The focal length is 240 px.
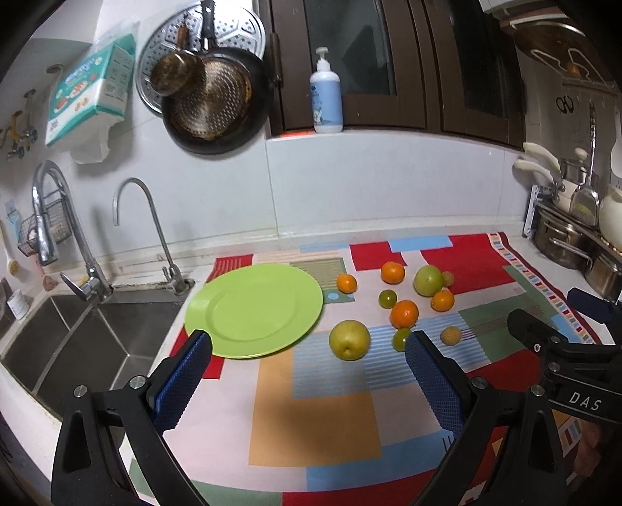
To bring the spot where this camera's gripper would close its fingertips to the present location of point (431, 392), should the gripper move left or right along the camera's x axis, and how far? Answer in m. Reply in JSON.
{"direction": "right", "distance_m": 0.050}

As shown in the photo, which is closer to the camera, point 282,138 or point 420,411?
point 420,411

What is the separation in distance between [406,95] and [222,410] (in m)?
0.670

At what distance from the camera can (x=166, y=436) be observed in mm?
179

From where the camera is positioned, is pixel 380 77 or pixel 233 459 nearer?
pixel 233 459

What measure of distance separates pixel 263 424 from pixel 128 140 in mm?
599

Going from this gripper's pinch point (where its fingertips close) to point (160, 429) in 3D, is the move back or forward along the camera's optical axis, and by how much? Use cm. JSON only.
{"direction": "back", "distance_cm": 7.6}

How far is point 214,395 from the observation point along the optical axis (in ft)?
0.778

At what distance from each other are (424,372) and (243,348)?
0.816ft

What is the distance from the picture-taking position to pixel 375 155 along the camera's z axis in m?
0.433

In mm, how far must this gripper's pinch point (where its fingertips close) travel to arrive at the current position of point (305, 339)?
191

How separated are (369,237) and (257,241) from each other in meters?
0.242

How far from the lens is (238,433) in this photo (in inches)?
7.69

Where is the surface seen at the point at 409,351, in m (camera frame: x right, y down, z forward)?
(0.050, 0.043, 0.104)

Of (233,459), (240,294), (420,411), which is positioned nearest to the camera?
(233,459)

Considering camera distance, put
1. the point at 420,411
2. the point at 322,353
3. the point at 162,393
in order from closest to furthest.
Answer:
the point at 162,393 < the point at 420,411 < the point at 322,353

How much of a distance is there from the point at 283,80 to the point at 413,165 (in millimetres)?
335

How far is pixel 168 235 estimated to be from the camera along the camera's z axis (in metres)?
0.503

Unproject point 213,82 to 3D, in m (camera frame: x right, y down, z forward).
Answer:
(-0.166, -0.319, 0.305)

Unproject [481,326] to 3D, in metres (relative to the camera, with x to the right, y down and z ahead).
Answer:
(0.257, 0.092, 0.277)

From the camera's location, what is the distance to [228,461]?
0.544 ft

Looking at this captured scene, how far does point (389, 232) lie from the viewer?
50.0cm

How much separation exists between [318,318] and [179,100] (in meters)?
0.456

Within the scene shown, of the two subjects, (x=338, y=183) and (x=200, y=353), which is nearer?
(x=200, y=353)

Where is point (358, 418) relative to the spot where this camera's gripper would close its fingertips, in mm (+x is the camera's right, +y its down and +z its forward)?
(52, 123, 74)

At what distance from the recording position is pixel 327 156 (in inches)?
17.07

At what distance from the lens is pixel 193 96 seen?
0.315 m
